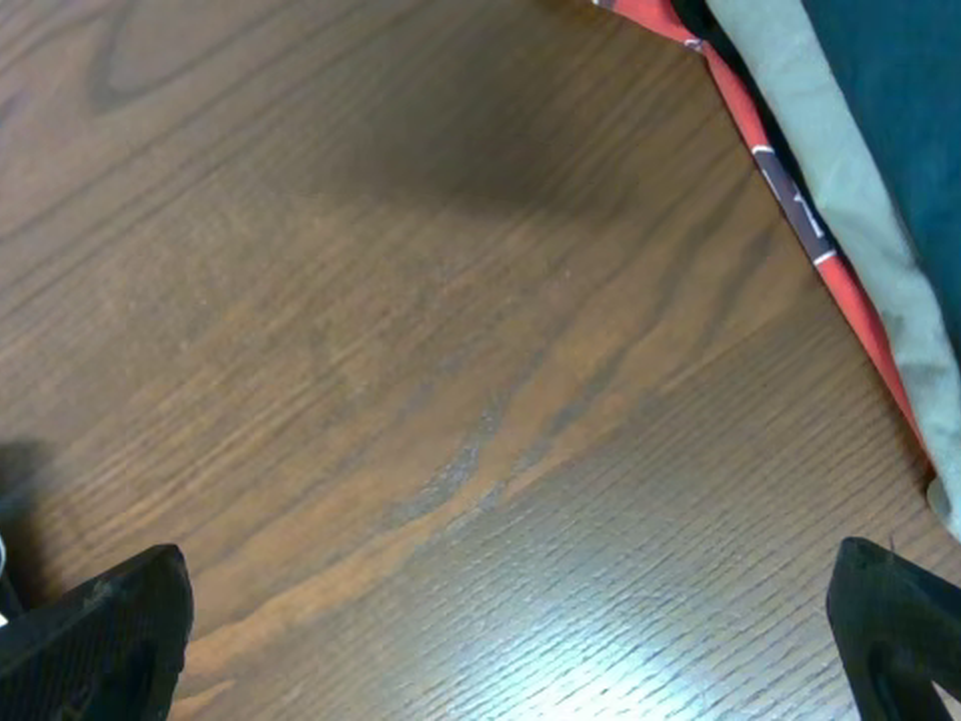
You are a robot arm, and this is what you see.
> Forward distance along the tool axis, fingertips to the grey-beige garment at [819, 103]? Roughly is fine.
0.15 metres.
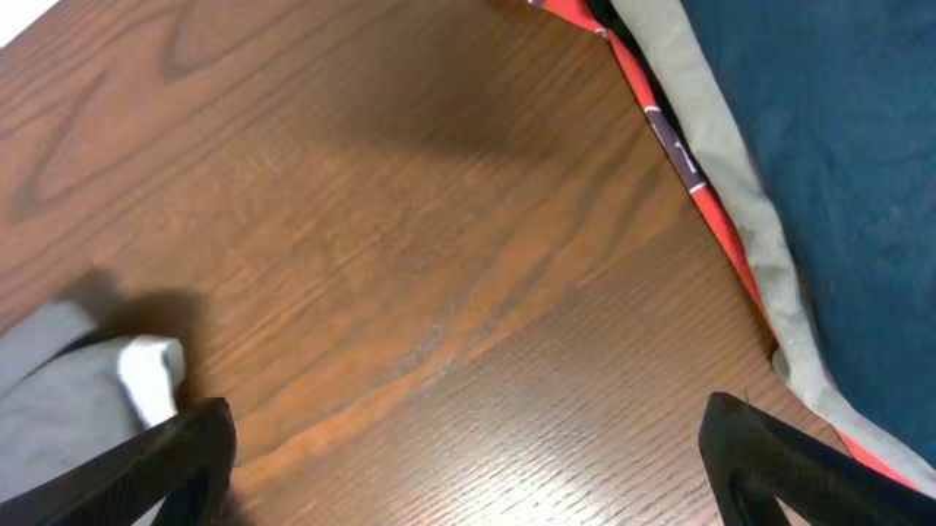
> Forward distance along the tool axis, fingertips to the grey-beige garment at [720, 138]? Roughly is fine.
0.14 metres.
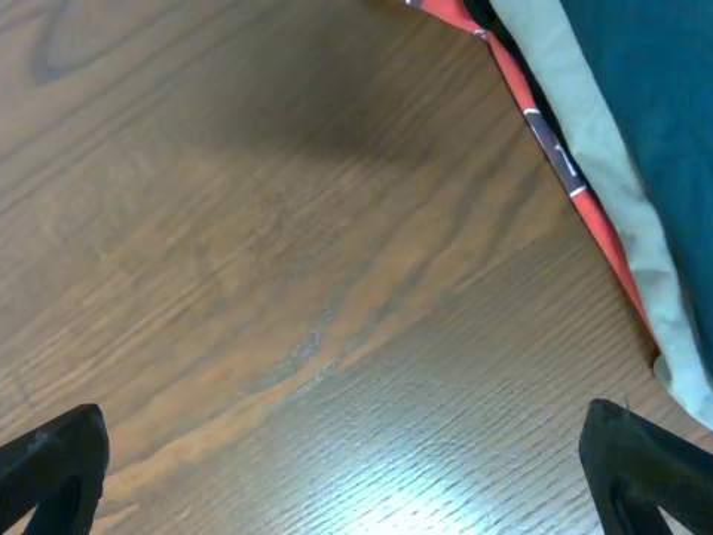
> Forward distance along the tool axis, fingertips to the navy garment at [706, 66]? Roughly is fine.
0.14 metres.
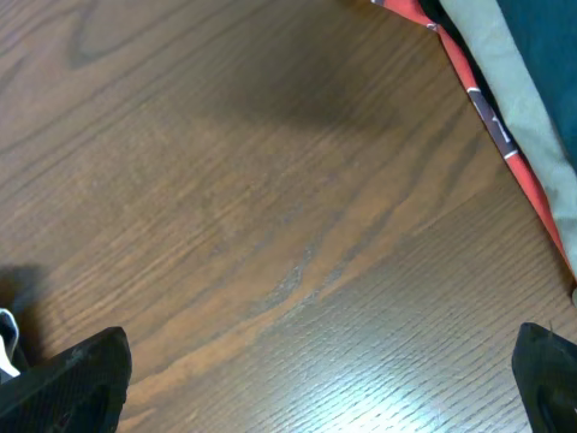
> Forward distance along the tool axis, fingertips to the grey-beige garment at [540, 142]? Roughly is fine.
0.14 metres.
